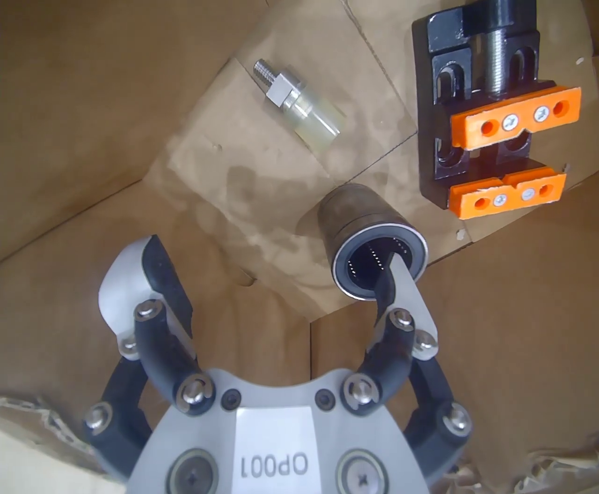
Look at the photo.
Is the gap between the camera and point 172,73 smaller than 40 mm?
No
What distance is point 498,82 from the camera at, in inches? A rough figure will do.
4 in
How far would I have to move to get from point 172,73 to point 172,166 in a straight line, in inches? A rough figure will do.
3 in
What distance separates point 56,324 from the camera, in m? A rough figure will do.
0.09 m
